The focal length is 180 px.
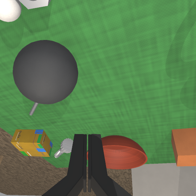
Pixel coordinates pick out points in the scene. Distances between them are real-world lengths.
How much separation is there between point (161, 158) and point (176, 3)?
34.5 cm

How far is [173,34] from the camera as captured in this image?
0.18m

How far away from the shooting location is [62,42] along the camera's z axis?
0.19 metres

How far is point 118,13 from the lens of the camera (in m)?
0.17

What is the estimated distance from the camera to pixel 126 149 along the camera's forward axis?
0.38m

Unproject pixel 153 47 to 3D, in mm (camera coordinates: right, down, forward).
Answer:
(60, -54, 194)

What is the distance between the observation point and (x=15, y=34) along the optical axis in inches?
7.44

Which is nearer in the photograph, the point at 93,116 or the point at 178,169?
the point at 93,116

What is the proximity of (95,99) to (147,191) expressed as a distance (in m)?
1.03

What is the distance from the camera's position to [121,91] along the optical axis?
250mm

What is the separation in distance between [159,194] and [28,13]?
117.4 cm

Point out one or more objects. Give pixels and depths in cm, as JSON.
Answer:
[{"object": "box", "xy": [32, 142], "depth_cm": 33.0}, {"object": "ball", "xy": [45, 72], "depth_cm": 15.3}, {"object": "block", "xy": [190, 147], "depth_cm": 28.9}, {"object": "bolt", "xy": [64, 147], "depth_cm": 35.2}, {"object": "bowl", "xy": [122, 153], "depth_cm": 38.5}]

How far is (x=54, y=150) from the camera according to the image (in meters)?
0.42

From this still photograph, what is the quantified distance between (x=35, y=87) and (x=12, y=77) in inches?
4.24

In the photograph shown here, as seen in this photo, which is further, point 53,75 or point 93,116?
point 93,116

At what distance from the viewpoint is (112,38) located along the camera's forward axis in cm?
18.8

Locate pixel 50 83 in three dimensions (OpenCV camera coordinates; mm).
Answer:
(-43, -14, 157)
